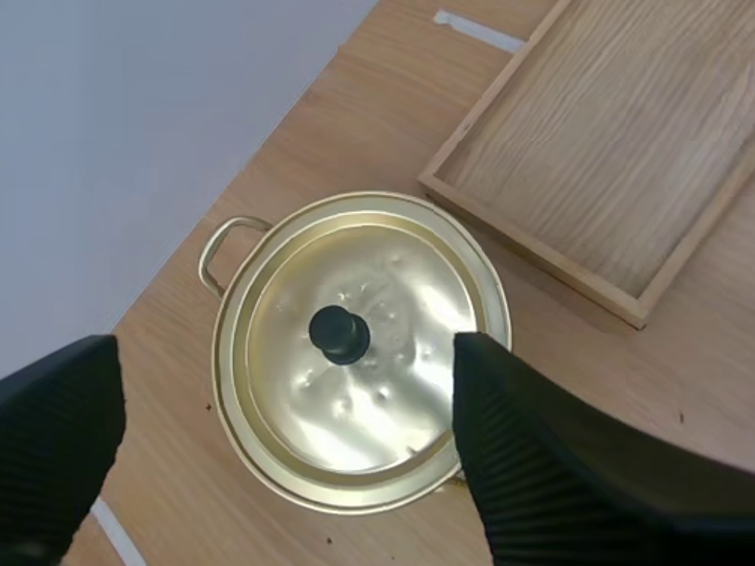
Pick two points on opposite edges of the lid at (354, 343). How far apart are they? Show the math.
True size ≈ 17.0 cm
Edge pixels: (291, 501), (413, 197)
Size in the image = √((413 - 291)² + (501 - 197)²) = 328 px
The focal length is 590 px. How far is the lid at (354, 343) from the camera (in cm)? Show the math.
Depth = focal length · true size / size in the image = 590 · 17.0 / 328 = 30.6 cm
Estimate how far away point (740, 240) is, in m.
0.324
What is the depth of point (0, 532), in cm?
8.1
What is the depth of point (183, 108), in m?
0.408
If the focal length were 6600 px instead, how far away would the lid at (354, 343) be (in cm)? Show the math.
Depth = focal length · true size / size in the image = 6600 · 17.0 / 328 = 342.1 cm
